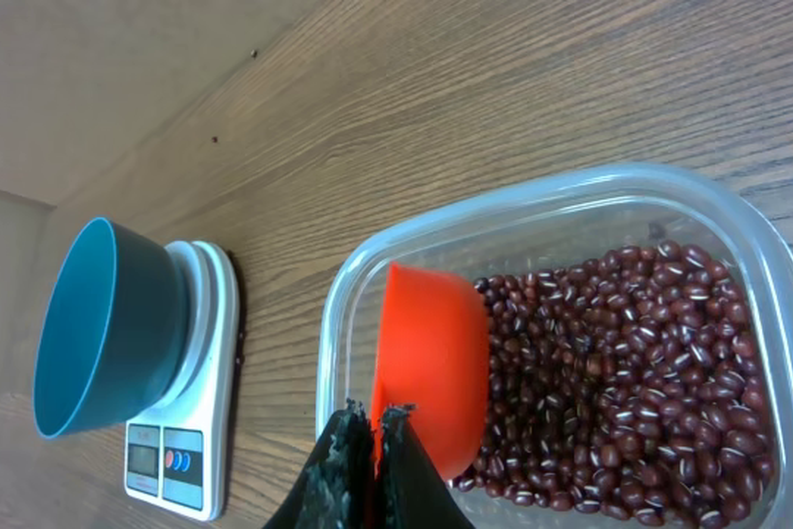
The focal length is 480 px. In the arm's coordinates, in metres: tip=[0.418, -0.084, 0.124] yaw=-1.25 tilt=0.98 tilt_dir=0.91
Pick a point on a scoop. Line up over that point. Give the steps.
Scoop: at (433, 359)
Going straight down, the gripper lands at: (573, 432)
Offset right in the picture: about -0.003 m
Offset up in the picture: about 0.019 m
Picture right, in the arm's axes = (cos(yaw), sin(yaw)) = (cos(-1.25), sin(-1.25)) = (0.315, -0.949)
Picture up, in the arm's axes = (-sin(yaw), cos(yaw)) = (0.949, 0.315)
Move = offset right * picture right + offset up * picture up = -0.003 * (0.315, -0.949) + 0.019 * (0.949, 0.315) = (0.017, 0.009) m
Target = tip + move = (0.418, -0.084) + (0.017, 0.009) = (0.435, -0.075) m
Length of the move = sqrt(0.017^2 + 0.009^2) = 0.019 m
Already lined up (within 0.02 m)? 0.019 < 0.02, so yes
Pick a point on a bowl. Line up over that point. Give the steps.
Bowl: at (110, 350)
Going straight down, the gripper lands at: (573, 432)
Offset right in the picture: about -0.267 m
Offset up in the picture: about 0.047 m
Picture right, in the arm's axes = (cos(yaw), sin(yaw)) = (cos(-1.25), sin(-1.25)) = (0.315, -0.949)
Picture up, in the arm's axes = (-sin(yaw), cos(yaw)) = (0.949, 0.315)
Move = offset right * picture right + offset up * picture up = -0.267 * (0.315, -0.949) + 0.047 * (0.949, 0.315) = (-0.040, 0.268) m
Target = tip + move = (0.418, -0.084) + (-0.040, 0.268) = (0.378, 0.184) m
Length of the move = sqrt((-0.040)^2 + 0.268^2) = 0.271 m
Already lined up (within 0.02 m)? 0.271 >= 0.02, so no
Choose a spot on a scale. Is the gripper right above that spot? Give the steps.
Scale: at (175, 434)
Going straight down, the gripper lands at: (573, 432)
Offset right in the picture: about -0.319 m
Offset up in the picture: about -0.005 m
Picture right, in the arm's axes = (cos(yaw), sin(yaw)) = (cos(-1.25), sin(-1.25)) = (0.315, -0.949)
Picture up, in the arm's axes = (-sin(yaw), cos(yaw)) = (0.949, 0.315)
Move = offset right * picture right + offset up * picture up = -0.319 * (0.315, -0.949) + (-0.005) * (0.949, 0.315) = (-0.105, 0.301) m
Target = tip + move = (0.418, -0.084) + (-0.105, 0.301) = (0.313, 0.217) m
Length of the move = sqrt((-0.105)^2 + 0.301^2) = 0.319 m
Lined up (within 0.02 m)? 0.319 >= 0.02, so no
